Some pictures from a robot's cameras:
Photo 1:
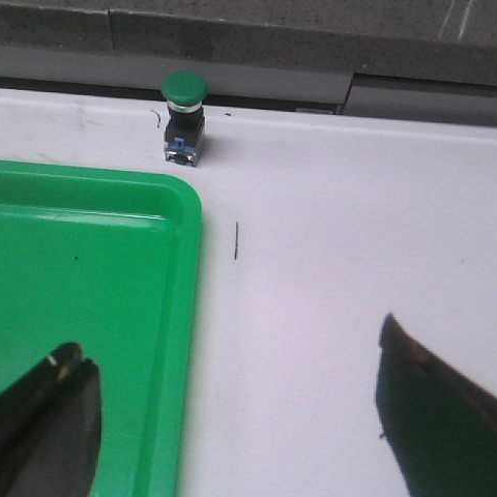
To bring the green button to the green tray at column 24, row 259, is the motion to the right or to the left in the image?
left
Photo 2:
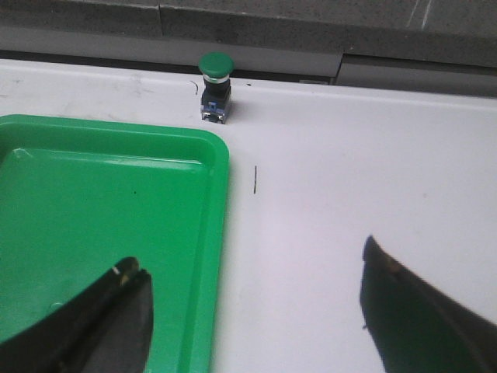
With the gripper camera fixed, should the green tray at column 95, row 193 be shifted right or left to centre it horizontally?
right
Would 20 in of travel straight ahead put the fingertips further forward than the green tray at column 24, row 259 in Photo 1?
yes
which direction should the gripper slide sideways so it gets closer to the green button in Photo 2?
left
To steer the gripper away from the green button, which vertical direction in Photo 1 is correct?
down
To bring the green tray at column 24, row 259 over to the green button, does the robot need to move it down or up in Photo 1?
up
